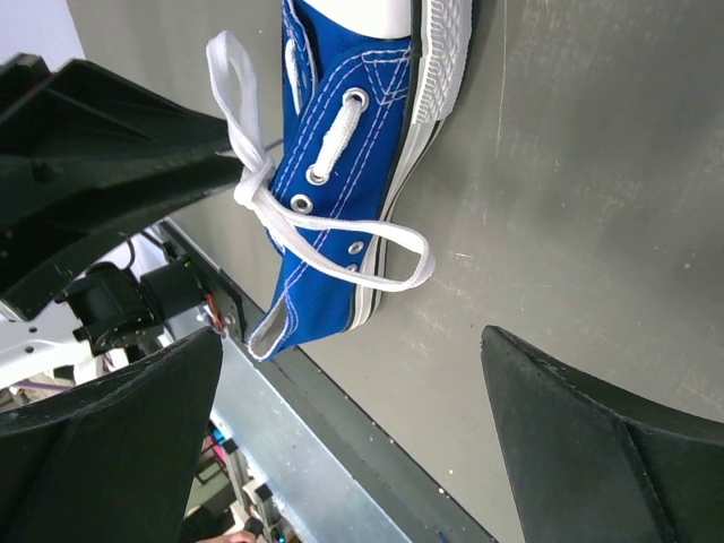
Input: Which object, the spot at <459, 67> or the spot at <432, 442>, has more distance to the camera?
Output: the spot at <432, 442>
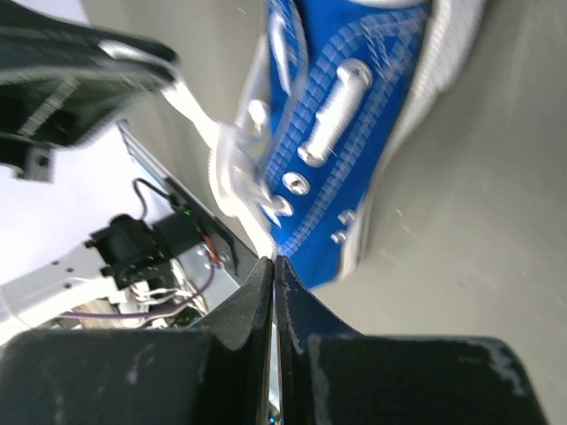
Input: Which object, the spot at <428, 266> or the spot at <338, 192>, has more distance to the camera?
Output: the spot at <428, 266>
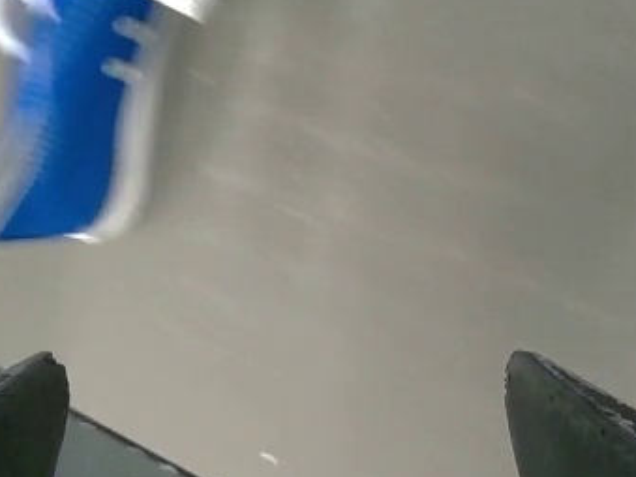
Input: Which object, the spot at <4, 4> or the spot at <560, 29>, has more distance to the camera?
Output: the spot at <4, 4>
